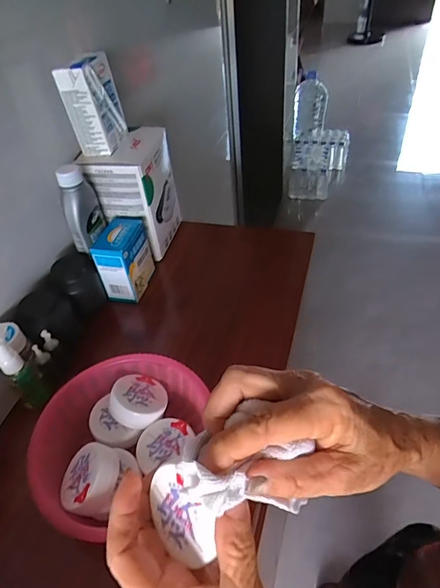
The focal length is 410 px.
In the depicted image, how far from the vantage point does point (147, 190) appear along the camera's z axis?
545 millimetres

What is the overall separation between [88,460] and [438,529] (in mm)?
347

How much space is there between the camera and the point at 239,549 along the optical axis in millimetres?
212

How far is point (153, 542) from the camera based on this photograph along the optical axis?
245 mm

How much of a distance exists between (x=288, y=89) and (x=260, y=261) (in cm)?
204.2

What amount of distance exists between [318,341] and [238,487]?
5.169 ft

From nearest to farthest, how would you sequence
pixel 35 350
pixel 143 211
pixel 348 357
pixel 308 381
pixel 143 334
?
pixel 308 381 → pixel 35 350 → pixel 143 211 → pixel 143 334 → pixel 348 357

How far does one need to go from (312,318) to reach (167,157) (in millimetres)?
1262

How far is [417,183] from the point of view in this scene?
2.385 metres

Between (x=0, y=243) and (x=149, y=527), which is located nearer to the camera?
(x=149, y=527)

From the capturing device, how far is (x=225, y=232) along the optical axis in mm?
681

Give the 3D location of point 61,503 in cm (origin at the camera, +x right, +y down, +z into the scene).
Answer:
(-13.6, 17.9, 35.0)

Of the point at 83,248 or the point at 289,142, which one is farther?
the point at 289,142

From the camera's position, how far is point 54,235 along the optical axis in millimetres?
603

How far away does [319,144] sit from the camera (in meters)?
2.411

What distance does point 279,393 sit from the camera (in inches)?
9.35

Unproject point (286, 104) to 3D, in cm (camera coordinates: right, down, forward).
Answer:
(38.5, -109.3, 233.4)

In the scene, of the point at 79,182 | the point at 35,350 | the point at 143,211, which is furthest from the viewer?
the point at 143,211

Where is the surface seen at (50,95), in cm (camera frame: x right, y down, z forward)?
(-21.3, -24.8, 50.5)

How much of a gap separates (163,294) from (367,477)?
0.484 m

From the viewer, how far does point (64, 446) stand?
403 millimetres

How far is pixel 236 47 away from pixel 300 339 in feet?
3.674

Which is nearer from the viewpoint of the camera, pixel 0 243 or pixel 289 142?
pixel 0 243
